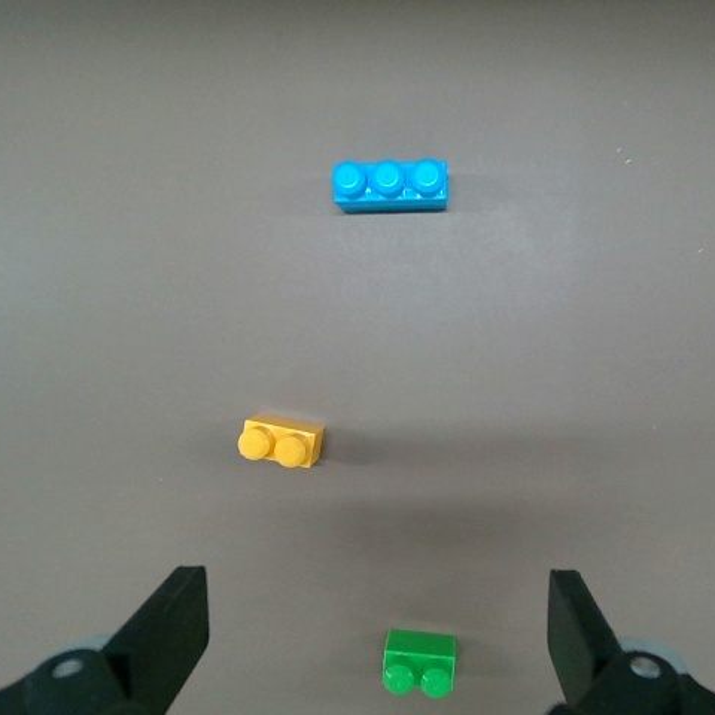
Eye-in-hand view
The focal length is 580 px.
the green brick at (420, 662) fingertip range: 0.388 meters
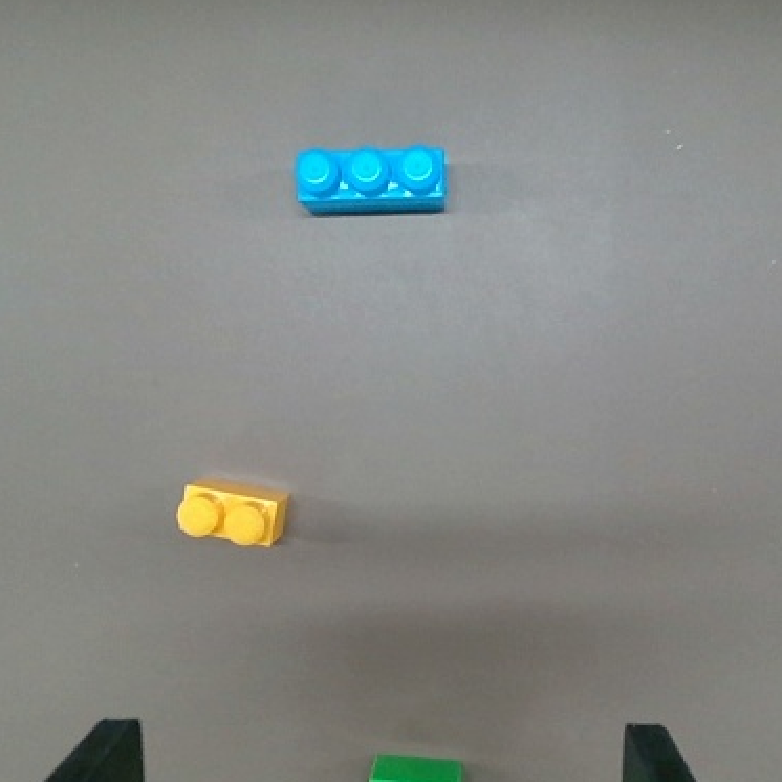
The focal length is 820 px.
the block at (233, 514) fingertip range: 0.382 meters
